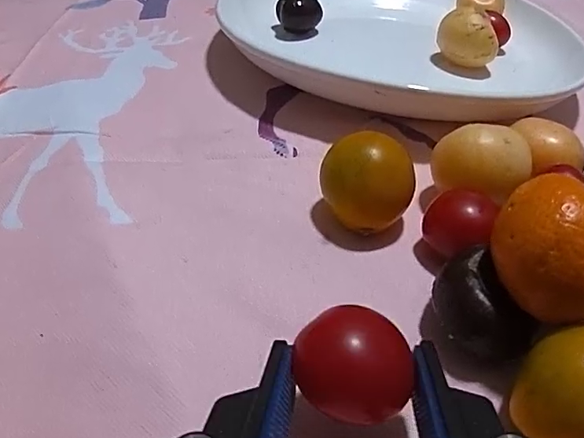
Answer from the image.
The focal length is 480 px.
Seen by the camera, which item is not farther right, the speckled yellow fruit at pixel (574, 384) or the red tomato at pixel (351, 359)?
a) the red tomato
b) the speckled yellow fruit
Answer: a
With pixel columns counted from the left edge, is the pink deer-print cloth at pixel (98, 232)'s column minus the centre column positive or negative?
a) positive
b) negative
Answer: b
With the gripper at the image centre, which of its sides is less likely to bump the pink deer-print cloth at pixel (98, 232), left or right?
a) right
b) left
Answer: a
